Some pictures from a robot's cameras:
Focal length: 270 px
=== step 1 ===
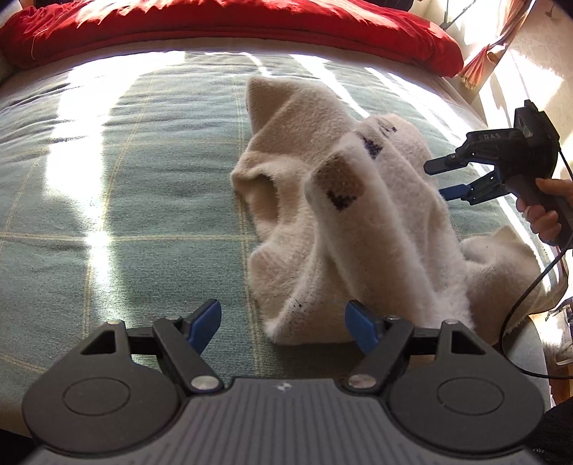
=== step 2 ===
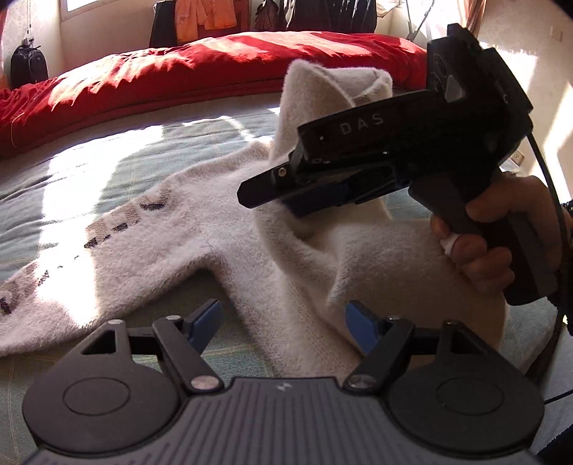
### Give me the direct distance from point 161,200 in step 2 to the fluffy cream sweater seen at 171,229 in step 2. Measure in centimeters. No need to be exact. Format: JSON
{"estimate_cm": 6}

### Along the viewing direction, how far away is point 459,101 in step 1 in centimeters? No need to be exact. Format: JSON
{"estimate_cm": 71}

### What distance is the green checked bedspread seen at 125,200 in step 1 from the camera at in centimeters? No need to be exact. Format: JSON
{"estimate_cm": 26}

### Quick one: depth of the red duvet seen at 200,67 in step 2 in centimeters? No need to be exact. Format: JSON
{"estimate_cm": 58}

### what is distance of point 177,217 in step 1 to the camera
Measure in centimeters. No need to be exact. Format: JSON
{"estimate_cm": 26}

